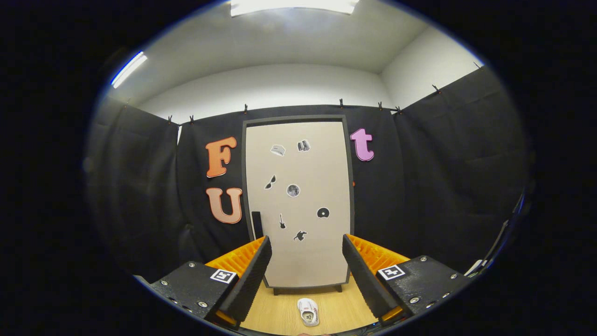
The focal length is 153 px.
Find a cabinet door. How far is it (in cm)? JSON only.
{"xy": [298, 257], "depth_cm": 48.3}
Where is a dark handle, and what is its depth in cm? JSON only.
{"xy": [257, 224], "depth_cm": 46.5}
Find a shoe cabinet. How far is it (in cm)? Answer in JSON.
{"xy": [298, 200], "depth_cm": 49.3}
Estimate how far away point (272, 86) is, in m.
1.531
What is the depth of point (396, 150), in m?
1.074
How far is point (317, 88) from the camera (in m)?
1.559
